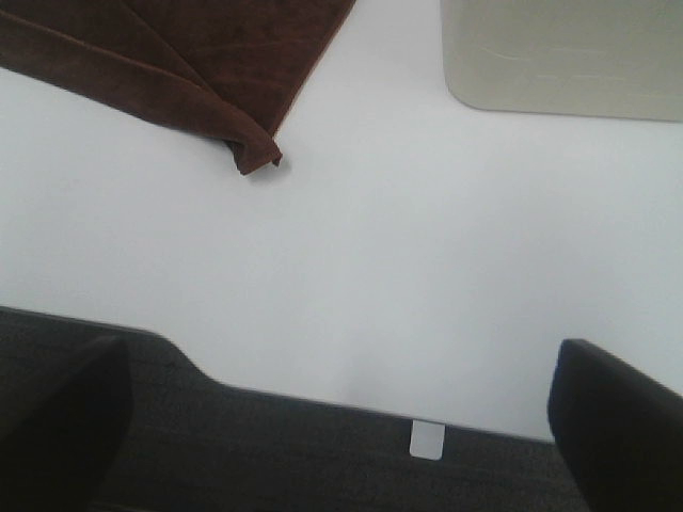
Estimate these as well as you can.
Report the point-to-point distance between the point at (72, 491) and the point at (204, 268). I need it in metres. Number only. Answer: 0.274
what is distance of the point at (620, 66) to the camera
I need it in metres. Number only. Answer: 0.367
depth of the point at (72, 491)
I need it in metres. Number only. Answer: 0.097
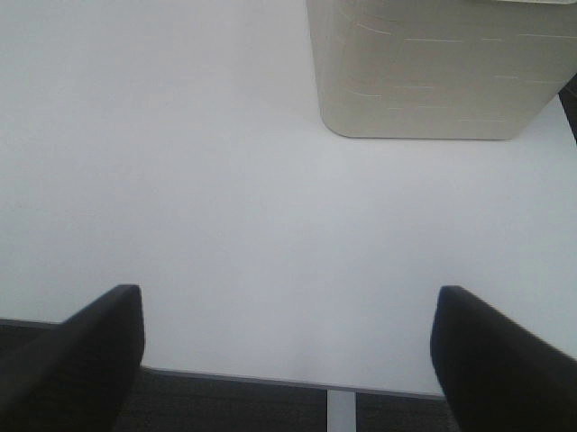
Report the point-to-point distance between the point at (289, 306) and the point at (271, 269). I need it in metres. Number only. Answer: 0.035
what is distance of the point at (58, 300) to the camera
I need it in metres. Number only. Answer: 0.353
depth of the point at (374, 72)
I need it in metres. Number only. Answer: 0.373
